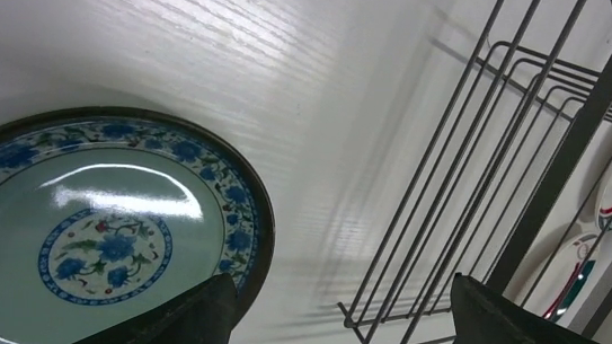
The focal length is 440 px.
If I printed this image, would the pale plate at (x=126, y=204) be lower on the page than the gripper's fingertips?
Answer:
no
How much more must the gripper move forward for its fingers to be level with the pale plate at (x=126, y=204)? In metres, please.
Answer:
0.049
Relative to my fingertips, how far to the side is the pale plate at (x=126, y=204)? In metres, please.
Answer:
0.094 left
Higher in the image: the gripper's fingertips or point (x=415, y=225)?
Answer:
point (x=415, y=225)
